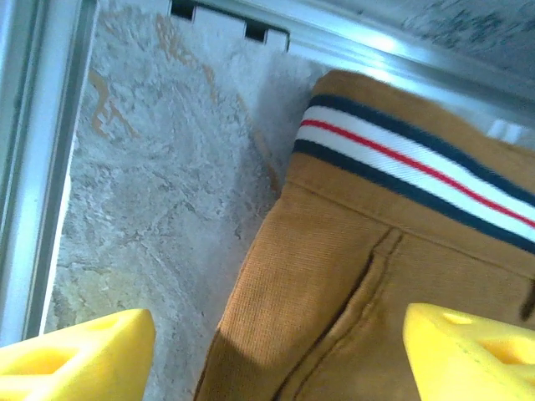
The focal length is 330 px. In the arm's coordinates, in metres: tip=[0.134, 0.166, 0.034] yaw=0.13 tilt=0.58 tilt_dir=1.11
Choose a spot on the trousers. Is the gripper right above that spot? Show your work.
Trousers: at (334, 276)
Going straight down, the gripper lands at: (269, 317)
Gap right in the picture ~ 0.021 m
Gap up in the picture ~ 0.011 m
Picture right, in the arm's axes = (cos(yaw), sin(yaw)) = (cos(0.13), sin(0.13)) = (0.992, 0.130)
Picture up, in the arm's axes = (-sin(yaw), cos(yaw)) = (-0.130, 0.992)
Move = gap right * picture right + gap up * picture up = 0.021 * (0.992, 0.130) + 0.011 * (-0.130, 0.992) = (0.019, 0.014) m
New position = tip + move = (0.134, 0.166) + (0.019, 0.014) = (0.153, 0.180) m
Length of the move = sqrt(0.019**2 + 0.014**2) = 0.024 m
Lined up (within 0.02 m)? 0.024 >= 0.02, so no
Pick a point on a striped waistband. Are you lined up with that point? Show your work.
Striped waistband: at (401, 163)
Going straight down, the gripper lands at: (269, 317)
Gap right in the picture ~ 0.046 m
Gap up in the picture ~ 0.048 m
Picture right, in the arm's axes = (cos(yaw), sin(yaw)) = (cos(0.13), sin(0.13)) = (0.992, 0.130)
Picture up, in the arm's axes = (-sin(yaw), cos(yaw)) = (-0.130, 0.992)
Move = gap right * picture right + gap up * picture up = 0.046 * (0.992, 0.130) + 0.048 * (-0.130, 0.992) = (0.039, 0.054) m
New position = tip + move = (0.134, 0.166) + (0.039, 0.054) = (0.173, 0.220) m
Length of the move = sqrt(0.039**2 + 0.054**2) = 0.067 m
Lined up (within 0.02 m)? 0.067 >= 0.02, so no
